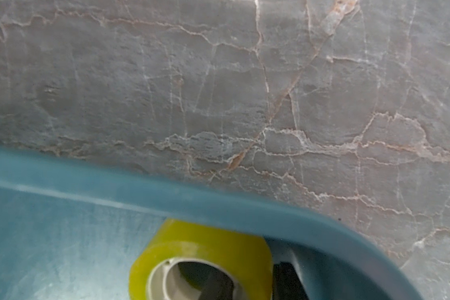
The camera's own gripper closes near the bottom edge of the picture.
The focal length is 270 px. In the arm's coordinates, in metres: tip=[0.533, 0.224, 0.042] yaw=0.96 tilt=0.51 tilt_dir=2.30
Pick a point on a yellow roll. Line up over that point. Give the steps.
Yellow roll: at (163, 286)
Spot straight below the gripper: (254, 289)
Error right in the image ≈ -0.031 m
Error up in the image ≈ 0.003 m
Image right, in the arm's axes = (cos(yaw), sin(yaw)) = (cos(0.96), sin(0.96)) = (0.574, 0.819)
Image up, in the arm's axes = (-sin(yaw), cos(yaw)) = (-0.819, 0.574)
Move = error right × image right + error up × image up = -0.031 × (0.574, 0.819) + 0.003 × (-0.819, 0.574) = (-0.020, -0.024) m
Target = tip + move = (0.533, 0.224) + (-0.020, -0.024) = (0.513, 0.200) m
Distance to move = √((-0.020)² + (-0.024)²) = 0.031 m
Lined up before the move (within 0.02 m)? 0.031 ≥ 0.02, so no
